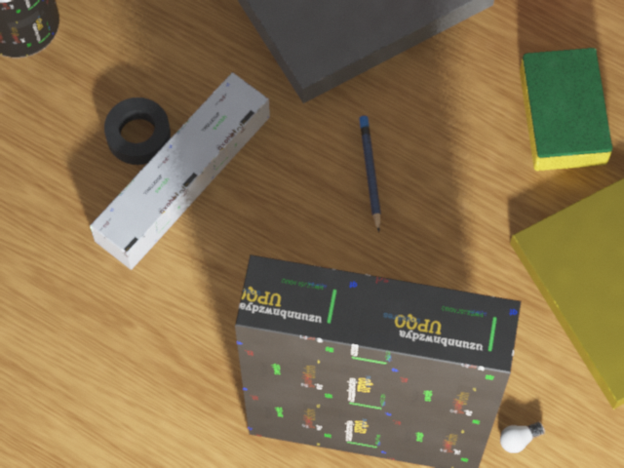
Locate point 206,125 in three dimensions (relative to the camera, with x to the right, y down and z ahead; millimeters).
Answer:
(-91, -94, 1542)

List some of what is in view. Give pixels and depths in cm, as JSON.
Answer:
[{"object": "sponge", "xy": [565, 108], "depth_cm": 155.2}, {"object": "box", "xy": [180, 171], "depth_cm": 152.6}]

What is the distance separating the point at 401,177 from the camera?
1564 mm

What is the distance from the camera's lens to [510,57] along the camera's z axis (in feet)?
5.275

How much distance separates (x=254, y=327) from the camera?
1218mm

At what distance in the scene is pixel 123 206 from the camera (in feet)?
4.966

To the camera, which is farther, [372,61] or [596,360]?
[372,61]

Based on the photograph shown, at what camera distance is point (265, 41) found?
5.268 ft

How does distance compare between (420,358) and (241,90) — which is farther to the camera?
(241,90)

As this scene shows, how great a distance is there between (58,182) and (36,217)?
0.038 meters

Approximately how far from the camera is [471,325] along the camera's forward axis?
3.996ft

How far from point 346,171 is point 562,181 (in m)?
0.188

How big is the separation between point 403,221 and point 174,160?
20.5cm

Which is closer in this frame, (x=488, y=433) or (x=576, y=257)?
(x=488, y=433)

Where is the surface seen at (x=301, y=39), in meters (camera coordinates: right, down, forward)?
(-0.009, -0.172, 1.580)

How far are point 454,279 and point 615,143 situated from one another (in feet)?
0.634

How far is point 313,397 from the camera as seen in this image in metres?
1.343

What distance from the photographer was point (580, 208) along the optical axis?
152.9 cm
